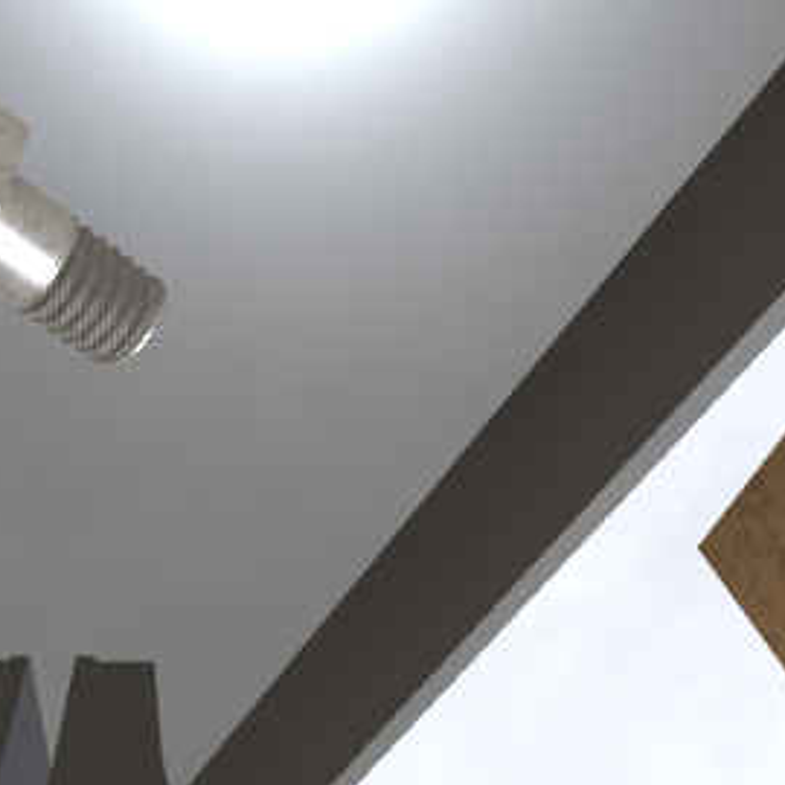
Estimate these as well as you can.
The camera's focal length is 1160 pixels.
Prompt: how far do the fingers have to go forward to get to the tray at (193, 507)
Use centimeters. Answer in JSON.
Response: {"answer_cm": 11.4}

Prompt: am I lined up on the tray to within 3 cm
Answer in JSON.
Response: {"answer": false}

